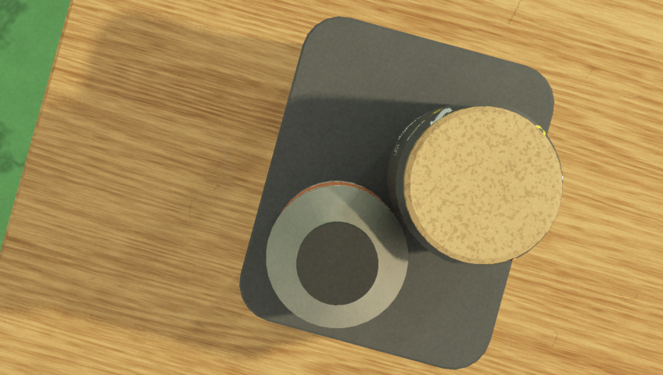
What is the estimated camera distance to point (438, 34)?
3.301 ft

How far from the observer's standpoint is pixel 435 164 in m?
0.655

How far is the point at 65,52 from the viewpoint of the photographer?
1007 mm

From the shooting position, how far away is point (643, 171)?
1.008 m

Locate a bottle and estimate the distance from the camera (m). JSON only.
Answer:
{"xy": [336, 255], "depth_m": 0.667}

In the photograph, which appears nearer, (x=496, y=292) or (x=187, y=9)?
(x=496, y=292)

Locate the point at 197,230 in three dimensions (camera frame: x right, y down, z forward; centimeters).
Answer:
(-7.4, 2.3, 100.9)

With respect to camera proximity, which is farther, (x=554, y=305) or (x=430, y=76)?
(x=554, y=305)

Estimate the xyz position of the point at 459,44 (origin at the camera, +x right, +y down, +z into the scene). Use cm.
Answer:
(7.0, -7.9, 100.6)

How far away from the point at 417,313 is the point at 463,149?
0.153 meters

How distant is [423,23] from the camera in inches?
39.61

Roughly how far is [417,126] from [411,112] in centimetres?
10.6

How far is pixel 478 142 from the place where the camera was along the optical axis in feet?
2.148

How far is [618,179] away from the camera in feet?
3.309

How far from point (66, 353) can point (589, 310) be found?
0.289 meters

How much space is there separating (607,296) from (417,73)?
273 millimetres

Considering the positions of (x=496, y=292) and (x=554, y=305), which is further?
(x=554, y=305)

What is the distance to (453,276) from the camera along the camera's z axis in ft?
2.594
